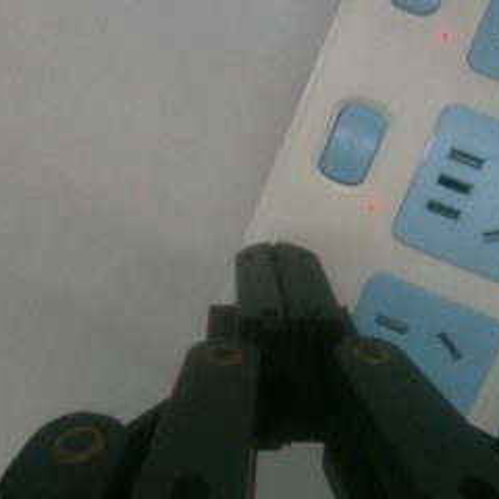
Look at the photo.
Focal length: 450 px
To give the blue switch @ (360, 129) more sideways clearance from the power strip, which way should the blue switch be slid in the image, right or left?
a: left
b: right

a

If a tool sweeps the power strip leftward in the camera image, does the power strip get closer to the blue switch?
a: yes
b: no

a

